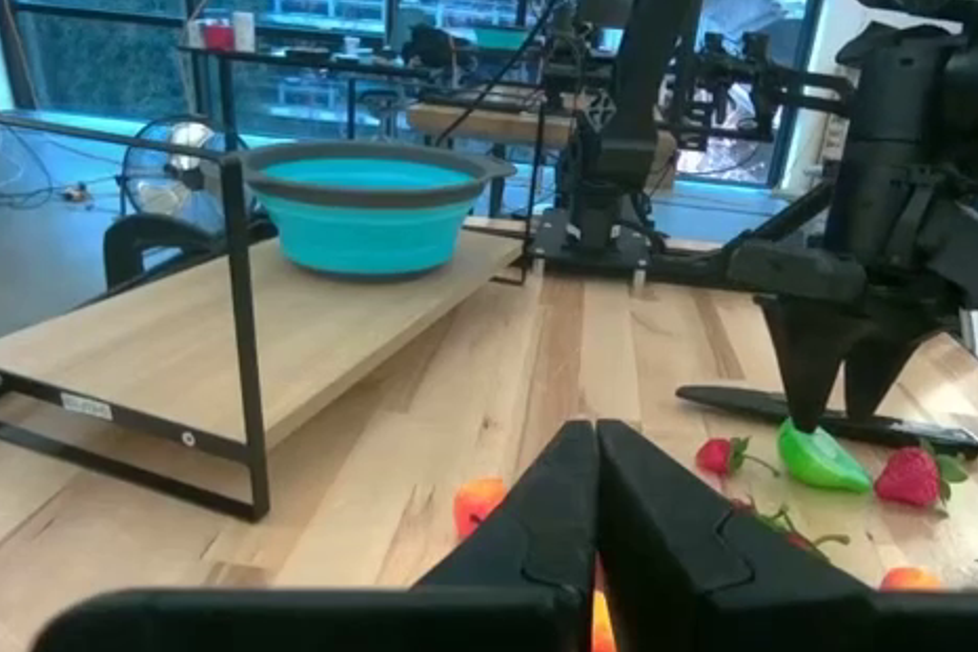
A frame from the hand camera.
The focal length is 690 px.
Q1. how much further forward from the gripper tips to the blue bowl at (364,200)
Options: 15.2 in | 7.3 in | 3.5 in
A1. 15.2 in

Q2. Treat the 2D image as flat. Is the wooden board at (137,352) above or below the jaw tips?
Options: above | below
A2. above

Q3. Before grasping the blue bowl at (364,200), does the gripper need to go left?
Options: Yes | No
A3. Yes

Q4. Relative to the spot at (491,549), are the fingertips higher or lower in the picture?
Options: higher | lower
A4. higher

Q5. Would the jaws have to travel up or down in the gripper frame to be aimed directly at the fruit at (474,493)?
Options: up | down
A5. down

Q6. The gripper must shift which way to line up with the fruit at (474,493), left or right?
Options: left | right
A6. left

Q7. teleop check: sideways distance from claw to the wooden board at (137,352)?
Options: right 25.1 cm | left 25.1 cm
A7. left 25.1 cm

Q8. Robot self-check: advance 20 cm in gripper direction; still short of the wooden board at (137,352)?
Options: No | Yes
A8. Yes

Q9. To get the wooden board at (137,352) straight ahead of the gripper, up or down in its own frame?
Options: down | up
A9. down

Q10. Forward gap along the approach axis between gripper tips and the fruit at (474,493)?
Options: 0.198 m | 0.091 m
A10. 0.198 m

